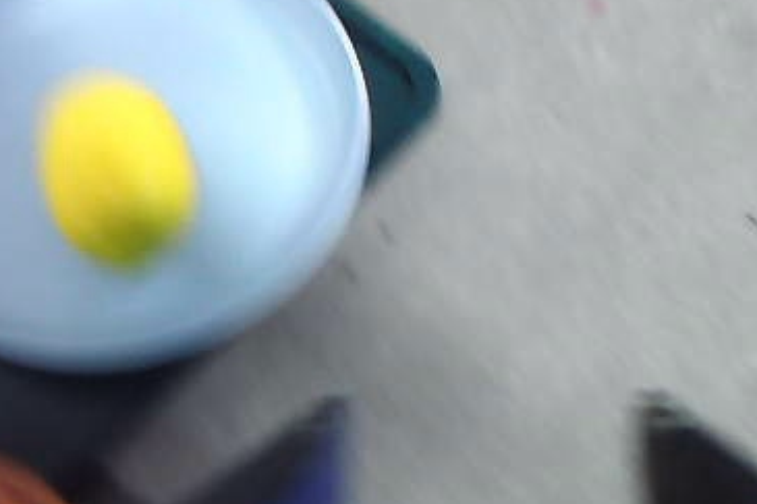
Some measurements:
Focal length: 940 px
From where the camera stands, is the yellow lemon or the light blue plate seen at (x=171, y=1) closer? the yellow lemon
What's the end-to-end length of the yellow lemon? approx. 0.078m
